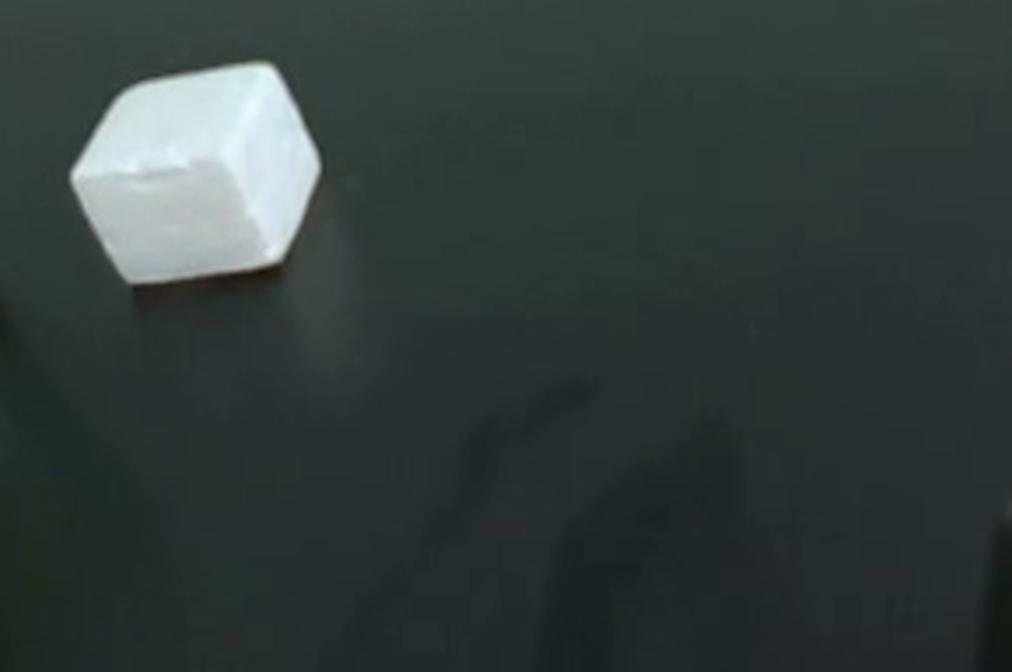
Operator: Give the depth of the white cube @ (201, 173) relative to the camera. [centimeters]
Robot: 38.0
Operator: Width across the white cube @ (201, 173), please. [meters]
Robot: 0.046
